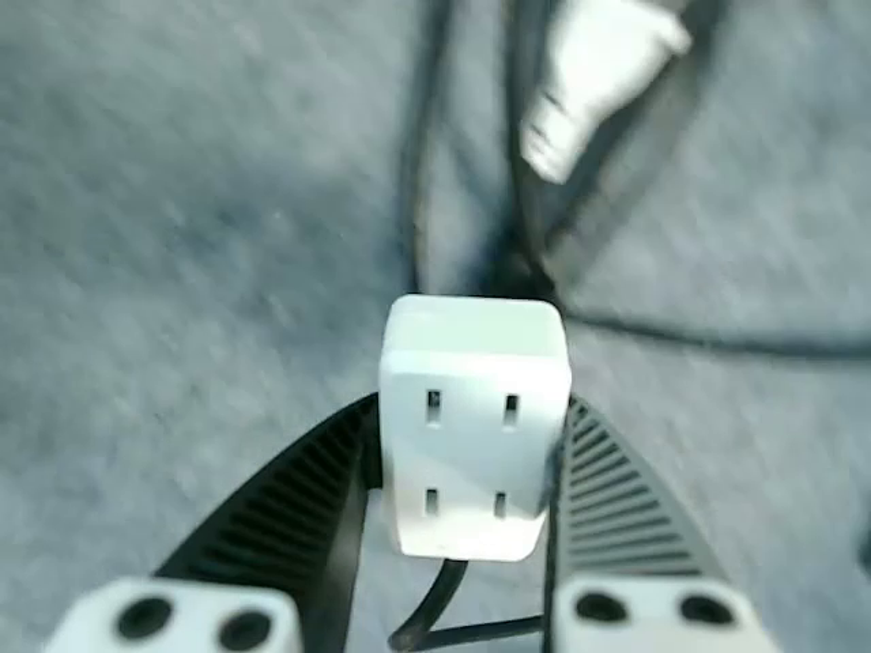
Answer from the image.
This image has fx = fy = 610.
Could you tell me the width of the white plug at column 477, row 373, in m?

0.034

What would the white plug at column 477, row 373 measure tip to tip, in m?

0.058

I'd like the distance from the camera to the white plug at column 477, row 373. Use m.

0.110

